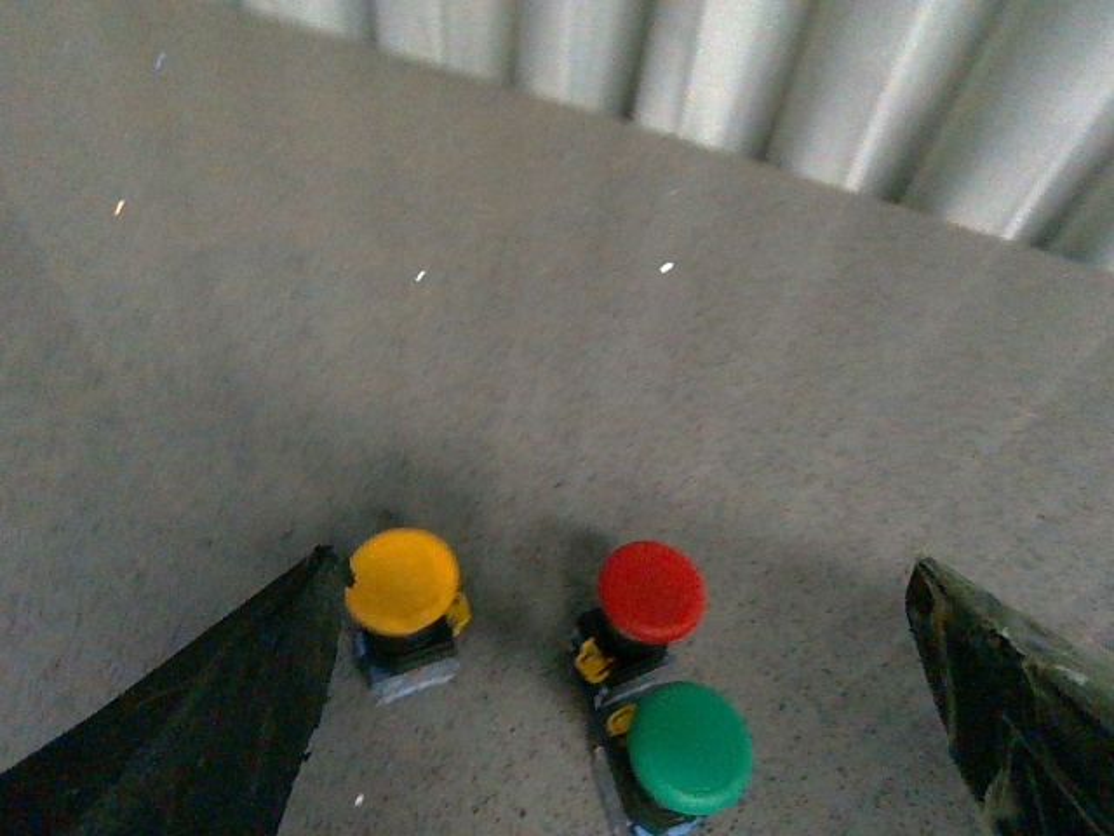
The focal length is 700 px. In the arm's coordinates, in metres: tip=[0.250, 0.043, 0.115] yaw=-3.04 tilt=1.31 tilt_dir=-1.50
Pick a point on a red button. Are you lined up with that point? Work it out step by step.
Red button: at (653, 591)
Spot straight below the gripper: below the image
Gap right in the image ≈ 0.041 m
Gap up in the image ≈ 0.070 m
Image right, in the arm's axes = (cos(yaw), sin(yaw)) = (cos(-3.04), sin(-3.04)) = (-0.995, -0.101)
Image up, in the arm's axes = (-sin(yaw), cos(yaw)) = (0.101, -0.995)
Move = gap right * image right + gap up * image up = 0.041 * (-0.995, -0.101) + 0.070 * (0.101, -0.995) = (-0.034, -0.074) m
Goal = tip + move = (0.250, 0.043) + (-0.034, -0.074) = (0.216, -0.031) m
Distance to move = sqrt((-0.034)^2 + (-0.074)^2) = 0.081 m
Lined up (within 0.02 m)? 0.081 >= 0.02, so no
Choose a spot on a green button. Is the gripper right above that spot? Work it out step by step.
Green button: at (691, 748)
Spot straight below the gripper: below the image
Gap right in the image ≈ 0.048 m
Gap up in the image ≈ 0.020 m
Image right, in the arm's axes = (cos(yaw), sin(yaw)) = (cos(-3.04), sin(-3.04)) = (-0.995, -0.101)
Image up, in the arm's axes = (-sin(yaw), cos(yaw)) = (0.101, -0.995)
Move = gap right * image right + gap up * image up = 0.048 * (-0.995, -0.101) + 0.020 * (0.101, -0.995) = (-0.046, -0.025) m
Goal = tip + move = (0.250, 0.043) + (-0.046, -0.025) = (0.204, 0.018) m
Distance to move = sqrt((-0.046)^2 + (-0.025)^2) = 0.052 m
Lined up (within 0.02 m)? 0.052 >= 0.02, so no
